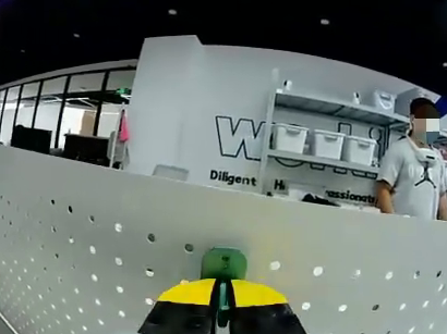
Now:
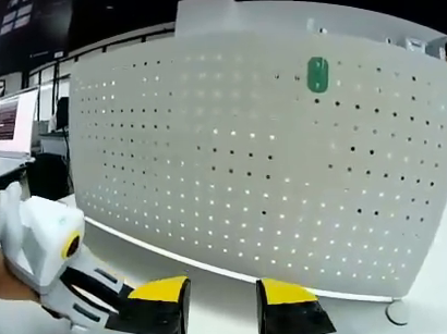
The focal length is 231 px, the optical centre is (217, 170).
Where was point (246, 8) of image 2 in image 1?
[212, 53]
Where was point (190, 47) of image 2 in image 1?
[41, 174]
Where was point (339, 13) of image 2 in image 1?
[307, 64]
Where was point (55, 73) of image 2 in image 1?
[20, 93]
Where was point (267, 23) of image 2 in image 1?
[231, 71]
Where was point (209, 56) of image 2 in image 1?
[60, 200]
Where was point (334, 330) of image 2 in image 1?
on the gripper
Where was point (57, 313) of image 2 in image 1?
out of view
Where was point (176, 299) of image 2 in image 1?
on the gripper
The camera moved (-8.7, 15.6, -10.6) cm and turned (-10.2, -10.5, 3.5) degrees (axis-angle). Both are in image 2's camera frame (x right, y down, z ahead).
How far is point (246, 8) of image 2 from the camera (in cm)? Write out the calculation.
In image 1: (212, 53)
Lens distortion: too large to triangulate
Depth ~ 226.9 cm
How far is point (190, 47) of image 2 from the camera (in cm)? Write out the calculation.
In image 1: (41, 174)
Lens distortion: too large to triangulate
Depth ~ 29.2 cm
